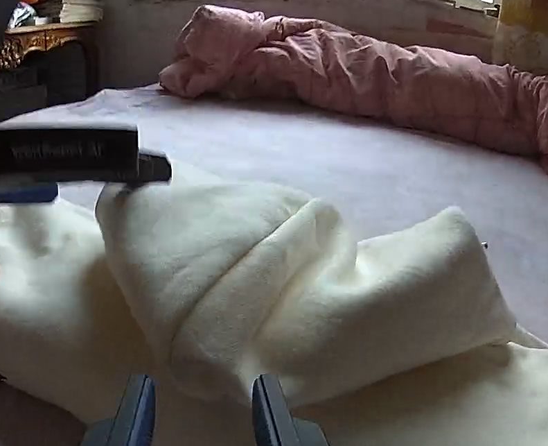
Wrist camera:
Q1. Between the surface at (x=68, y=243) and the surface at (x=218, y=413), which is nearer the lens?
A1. The surface at (x=218, y=413)

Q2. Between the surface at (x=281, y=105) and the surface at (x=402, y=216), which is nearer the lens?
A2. The surface at (x=402, y=216)

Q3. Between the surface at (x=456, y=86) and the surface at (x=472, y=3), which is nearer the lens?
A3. The surface at (x=456, y=86)

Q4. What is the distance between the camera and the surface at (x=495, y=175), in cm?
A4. 70.9 cm

